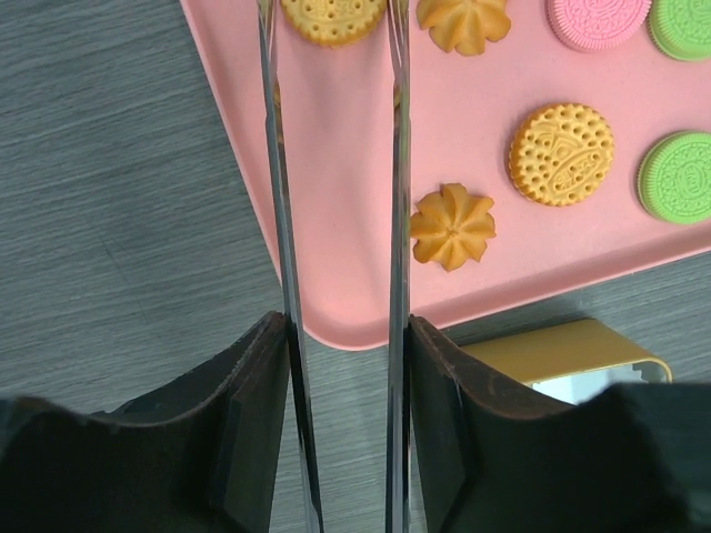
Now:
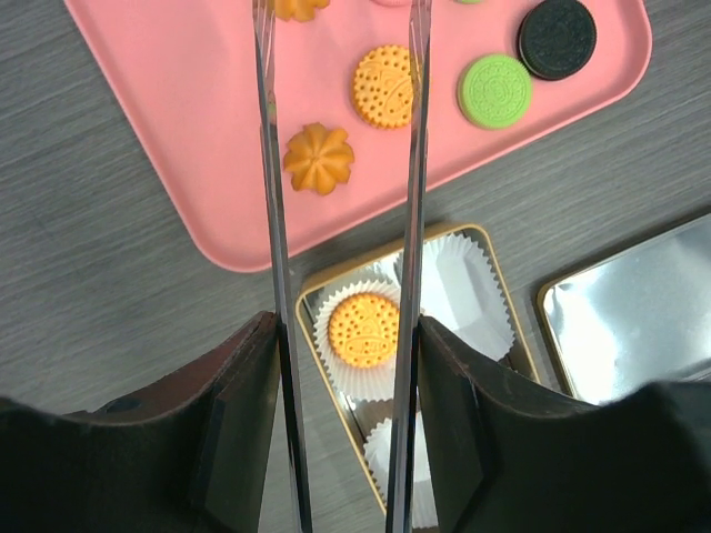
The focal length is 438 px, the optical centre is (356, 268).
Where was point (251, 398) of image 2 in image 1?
on the gripper
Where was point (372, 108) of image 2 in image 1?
[535, 180]
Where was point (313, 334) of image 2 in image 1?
hidden
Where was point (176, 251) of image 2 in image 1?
[261, 307]
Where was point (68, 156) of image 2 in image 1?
[151, 178]
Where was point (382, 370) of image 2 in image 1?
hidden
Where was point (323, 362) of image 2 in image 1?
hidden
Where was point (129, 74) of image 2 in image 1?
[240, 91]
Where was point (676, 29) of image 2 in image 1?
out of view
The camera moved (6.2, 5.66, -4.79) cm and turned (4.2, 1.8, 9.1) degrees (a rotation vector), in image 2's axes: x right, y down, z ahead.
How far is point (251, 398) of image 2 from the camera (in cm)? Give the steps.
Same point in image 1: it moves with the camera, so can't triangulate
Depth ≈ 10.4 cm
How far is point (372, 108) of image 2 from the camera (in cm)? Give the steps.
Same point in image 1: (535, 180)
Lens distortion: small
Corrected for the turn = (535, 180) rotated by (-4.2, -1.8, -9.1) degrees = (504, 188)
Disparity in x = 504 − 372 = 132 px
Pixels from centre = 504 − 356 = 148 px
Depth = (focal length × move right − pixels from centre × move ahead) / disparity = (438 × 6.2 − 148 × (-4.79)) / 132 = (2715.6 − (-708.92)) / 132 = 3424.52 / 132 = 25.9 cm
